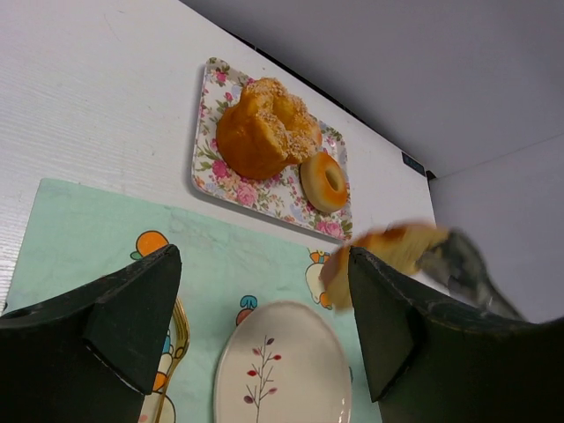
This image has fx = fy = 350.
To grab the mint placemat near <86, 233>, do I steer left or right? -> left
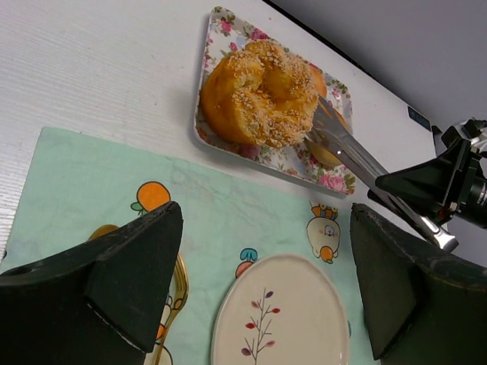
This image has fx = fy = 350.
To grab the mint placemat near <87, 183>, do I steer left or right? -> left
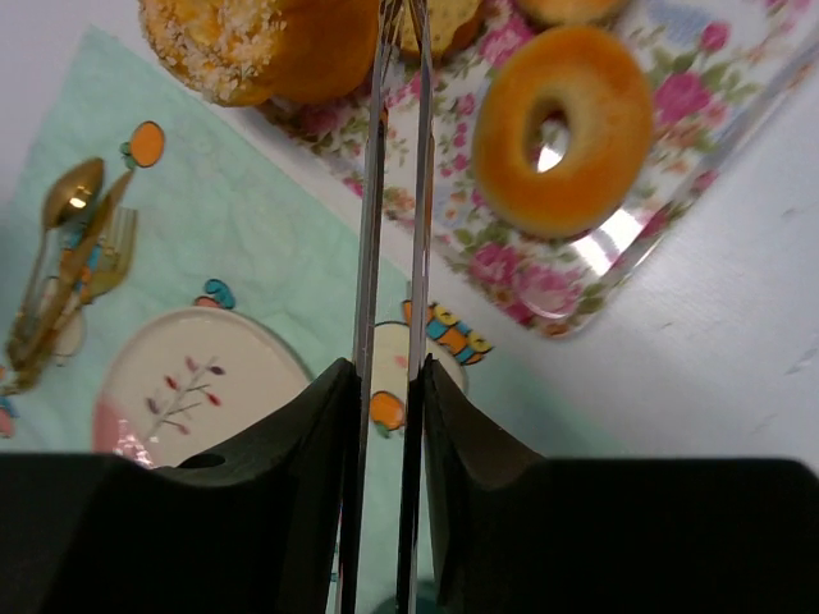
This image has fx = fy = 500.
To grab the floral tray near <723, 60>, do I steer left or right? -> right
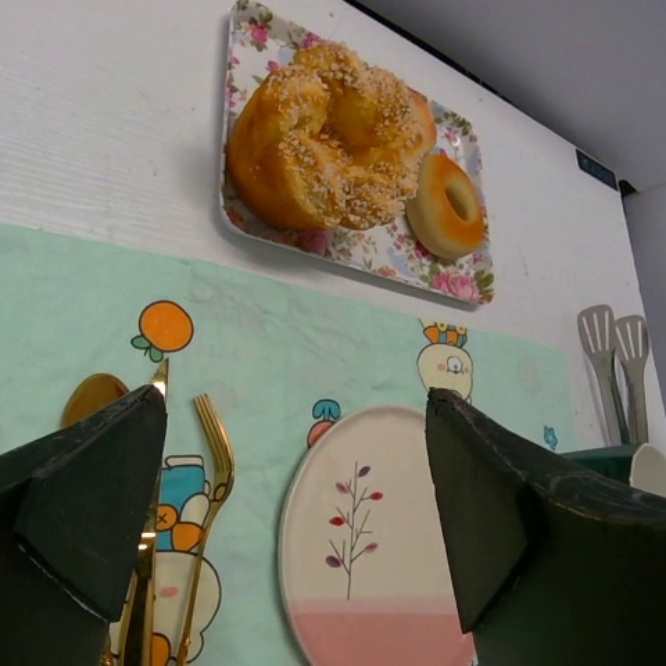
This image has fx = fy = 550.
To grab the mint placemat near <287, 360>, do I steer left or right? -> left
